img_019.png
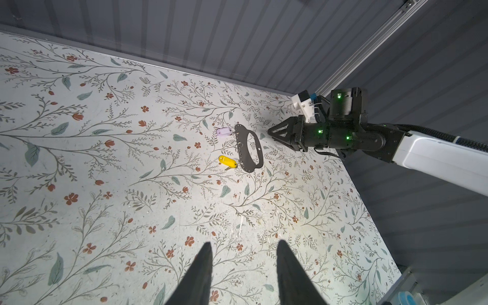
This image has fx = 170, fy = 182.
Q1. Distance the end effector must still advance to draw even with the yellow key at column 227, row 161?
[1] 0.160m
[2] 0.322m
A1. 2

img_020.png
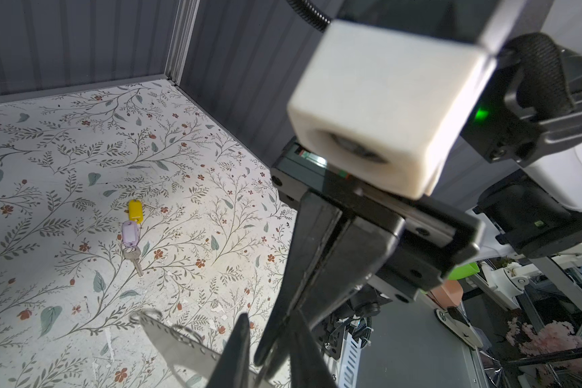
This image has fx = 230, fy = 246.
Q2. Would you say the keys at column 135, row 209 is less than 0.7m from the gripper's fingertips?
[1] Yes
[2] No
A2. 1

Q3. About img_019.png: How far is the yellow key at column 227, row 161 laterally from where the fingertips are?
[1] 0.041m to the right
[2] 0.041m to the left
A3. 2

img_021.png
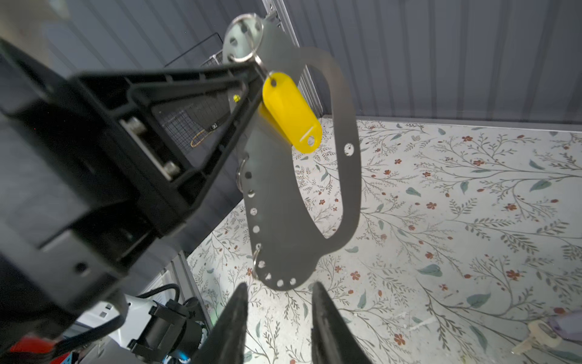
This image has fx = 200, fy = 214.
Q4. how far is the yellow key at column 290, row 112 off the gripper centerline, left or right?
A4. 0.004m to the right

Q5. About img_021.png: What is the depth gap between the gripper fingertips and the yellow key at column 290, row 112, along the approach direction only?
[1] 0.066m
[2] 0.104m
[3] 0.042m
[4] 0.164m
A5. 1

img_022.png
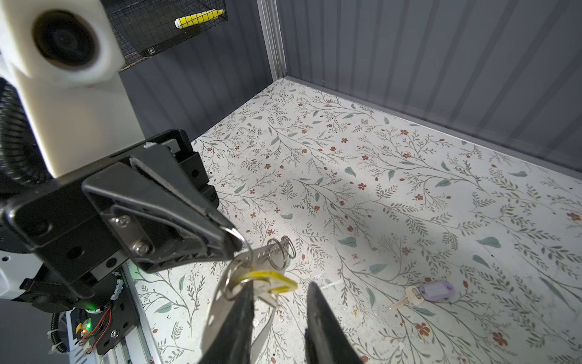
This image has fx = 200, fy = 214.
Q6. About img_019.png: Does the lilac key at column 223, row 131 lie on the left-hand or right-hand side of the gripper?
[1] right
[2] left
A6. 2

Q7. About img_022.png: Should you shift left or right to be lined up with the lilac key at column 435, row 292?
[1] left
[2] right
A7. 2

